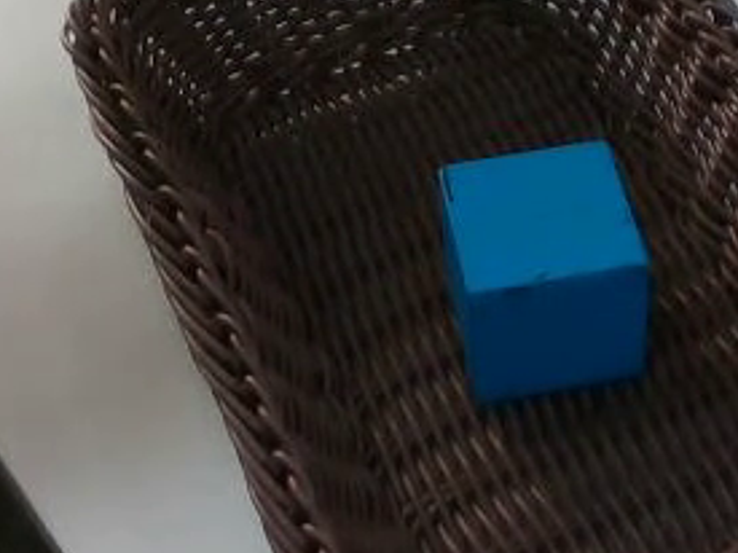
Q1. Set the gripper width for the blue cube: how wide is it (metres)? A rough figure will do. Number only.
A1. 0.05

